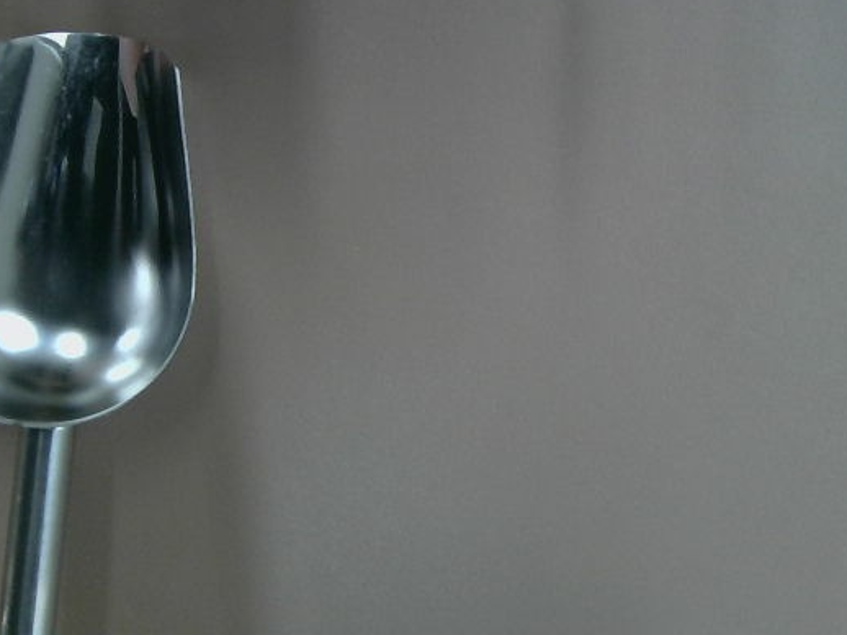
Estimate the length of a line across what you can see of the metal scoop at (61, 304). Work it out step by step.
Physical size ≈ 18.3 cm
Edge pixels: (61, 33), (61, 529)
Size in the image = 529 - 33 = 496 px
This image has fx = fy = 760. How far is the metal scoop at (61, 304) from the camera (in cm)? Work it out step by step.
Depth = focal length · physical size / size in the image = 760 · 18.3 / 496 = 28.0 cm
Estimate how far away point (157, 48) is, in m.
0.292
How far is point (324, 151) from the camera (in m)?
0.312
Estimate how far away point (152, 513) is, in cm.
31.9
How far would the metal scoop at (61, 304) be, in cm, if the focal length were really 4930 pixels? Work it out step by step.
Depth = focal length · physical size / size in the image = 4930 · 18.3 / 496 = 181.9 cm
